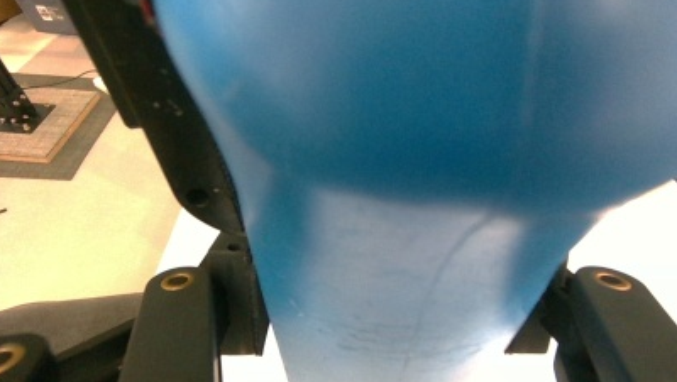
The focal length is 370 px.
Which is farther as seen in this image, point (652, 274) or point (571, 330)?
point (652, 274)

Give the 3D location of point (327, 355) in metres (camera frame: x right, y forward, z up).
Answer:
(-0.002, 0.075, -0.034)

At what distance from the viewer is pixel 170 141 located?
59 mm

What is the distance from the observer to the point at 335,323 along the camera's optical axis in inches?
2.56

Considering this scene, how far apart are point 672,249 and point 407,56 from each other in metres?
0.493

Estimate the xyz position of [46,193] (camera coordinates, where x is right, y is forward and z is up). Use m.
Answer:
(-1.008, 1.249, -0.009)

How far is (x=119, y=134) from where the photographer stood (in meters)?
1.496

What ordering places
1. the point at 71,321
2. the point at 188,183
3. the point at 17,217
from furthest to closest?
1. the point at 17,217
2. the point at 71,321
3. the point at 188,183

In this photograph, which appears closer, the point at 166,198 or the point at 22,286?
the point at 22,286

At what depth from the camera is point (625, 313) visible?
2.44 inches

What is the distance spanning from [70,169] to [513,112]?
1.641 m

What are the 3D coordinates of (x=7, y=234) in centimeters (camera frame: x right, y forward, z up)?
(-103.1, 112.6, -13.5)

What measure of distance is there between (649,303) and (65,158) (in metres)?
1.711

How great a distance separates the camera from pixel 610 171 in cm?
4.0

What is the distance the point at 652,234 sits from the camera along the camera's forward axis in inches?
15.50

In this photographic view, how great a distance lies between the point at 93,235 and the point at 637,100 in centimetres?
138.2

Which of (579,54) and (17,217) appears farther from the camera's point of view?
(17,217)

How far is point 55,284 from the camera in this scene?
1.024 m

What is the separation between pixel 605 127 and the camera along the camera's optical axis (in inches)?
1.45

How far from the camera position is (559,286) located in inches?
2.92

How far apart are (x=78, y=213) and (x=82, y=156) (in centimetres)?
30.4

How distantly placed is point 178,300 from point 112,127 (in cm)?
174.0

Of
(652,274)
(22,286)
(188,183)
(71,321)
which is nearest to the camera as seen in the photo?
(188,183)
